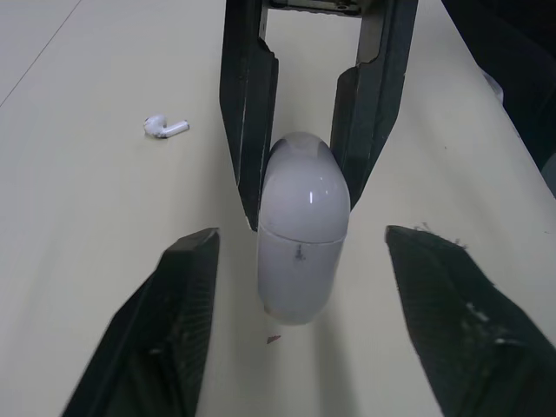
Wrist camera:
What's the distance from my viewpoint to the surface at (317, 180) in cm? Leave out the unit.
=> 8.1
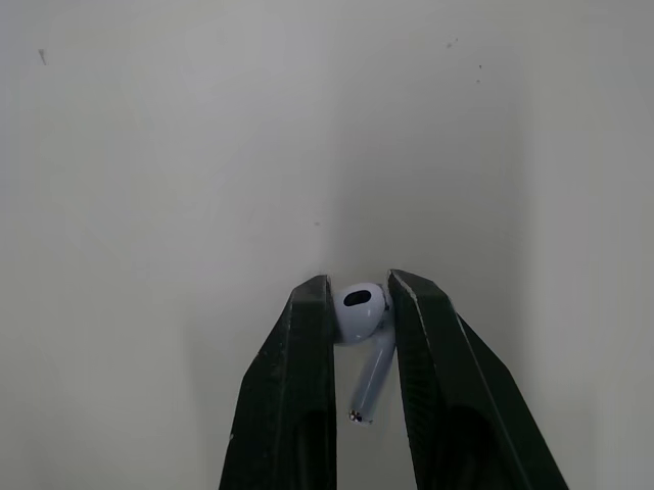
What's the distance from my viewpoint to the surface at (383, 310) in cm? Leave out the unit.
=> 9.2
